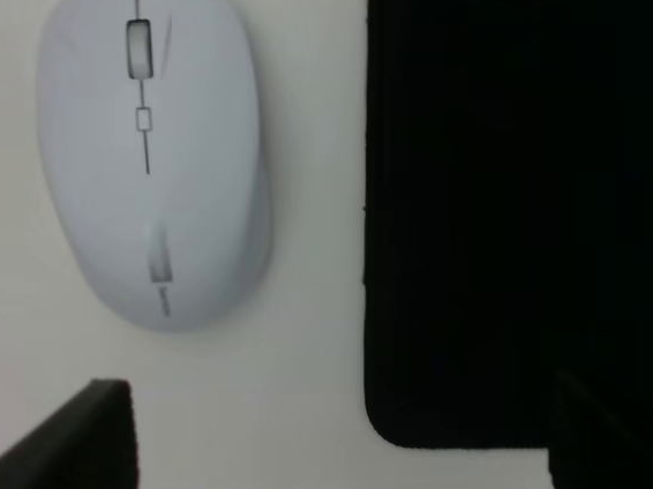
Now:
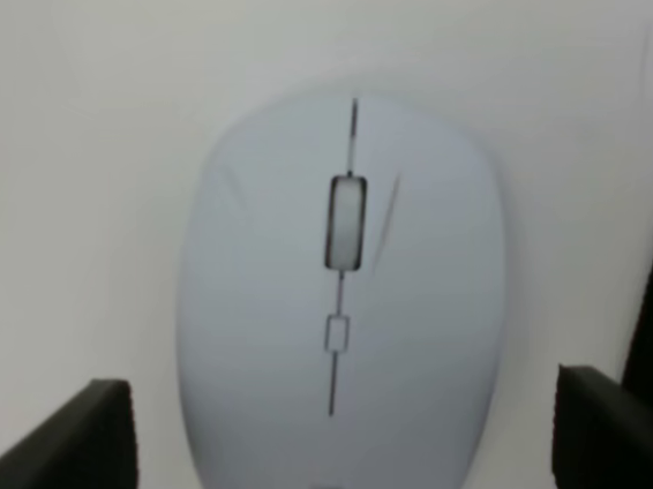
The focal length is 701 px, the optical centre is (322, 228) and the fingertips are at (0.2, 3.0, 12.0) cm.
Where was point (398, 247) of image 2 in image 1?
[177, 60]
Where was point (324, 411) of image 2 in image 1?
[143, 171]
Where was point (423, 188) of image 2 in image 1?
[187, 18]
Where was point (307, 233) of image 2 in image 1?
[113, 59]
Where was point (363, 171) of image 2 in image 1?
[146, 15]
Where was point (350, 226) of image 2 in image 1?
[142, 50]
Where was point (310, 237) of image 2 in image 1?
[116, 62]
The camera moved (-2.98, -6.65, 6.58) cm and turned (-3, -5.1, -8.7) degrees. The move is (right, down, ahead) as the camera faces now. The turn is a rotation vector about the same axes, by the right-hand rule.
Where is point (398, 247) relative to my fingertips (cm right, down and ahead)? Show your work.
In image 1: (177, 60)
Lens distortion: small
With the camera's turn undone = (177, 60) rotated by (3, 5.1, 8.7) degrees = (269, 8)
Shift in y = 8 - 247 = -239 px
Pixels from centre = 8 - 228 = -220 px
Depth = (focal length * move down - pixels from centre * move ahead) / shift = (701 * (-6.65) - (-220) * 6.58) / (-239) = (-4661.65 - (-1447.6)) / (-239) = -3214.05 / (-239) = 13.4 cm
Right of the camera = (x - centre x) * depth / focal length = (398 - 322) * 13.4 / 701 = 1.5 cm
Down from the camera = (y - centre y) * depth / focal length = (247 - 228) * 13.4 / 701 = 0.4 cm
From the fingertips = (right, down, depth) - fingertips = (1.5, 0.4, 13.4) - (0.2, 3.0, 12.0) = (1.3, -2.6, 1.4) cm
If I closed now, would that point be between the fingertips? no
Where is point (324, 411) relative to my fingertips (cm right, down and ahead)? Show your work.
In image 1: (143, 171)
Lens distortion: small
With the camera's turn undone = (143, 171) rotated by (3, 5.1, 8.7) degrees = (220, 114)
Shift in y = 114 - 411 = -297 px
Pixels from centre = 114 - 228 = -114 px
Depth = (focal length * move down - pixels from centre * move ahead) / shift = (701 * (-6.65) - (-114) * 6.58) / (-297) = (-4661.65 - (-750.12)) / (-297) = -3911.53 / (-297) = 13.2 cm
Right of the camera = (x - centre x) * depth / focal length = (324 - 322) * 13.2 / 701 = 0.0 cm
Down from the camera = (y - centre y) * depth / focal length = (411 - 228) * 13.2 / 701 = 3.4 cm
From the fingertips = (right, down, depth) - fingertips = (0.0, 3.4, 13.2) - (0.2, 3.0, 12.0) = (-0.2, 0.4, 1.2) cm
If I closed now, would that point be between the fingertips? maybe
